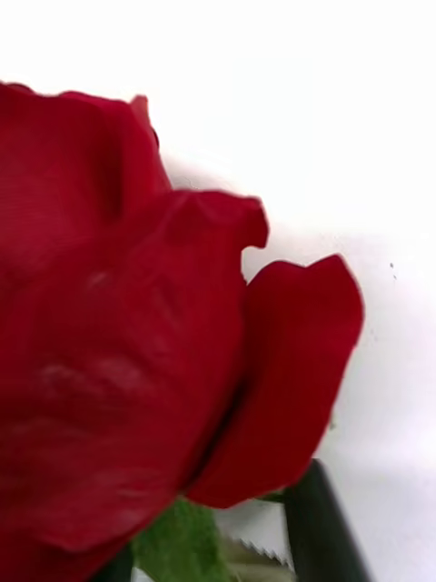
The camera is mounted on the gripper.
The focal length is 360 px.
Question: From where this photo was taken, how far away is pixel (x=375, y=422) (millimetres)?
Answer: 112 mm.

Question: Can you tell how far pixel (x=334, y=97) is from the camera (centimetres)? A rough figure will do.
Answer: 9 cm.

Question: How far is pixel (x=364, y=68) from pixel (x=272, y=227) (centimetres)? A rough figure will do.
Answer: 5 cm.

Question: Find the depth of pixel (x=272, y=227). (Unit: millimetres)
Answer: 97 mm.

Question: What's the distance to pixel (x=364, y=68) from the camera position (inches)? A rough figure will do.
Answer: 4 in.

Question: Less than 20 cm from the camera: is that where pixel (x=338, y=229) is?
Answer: Yes.

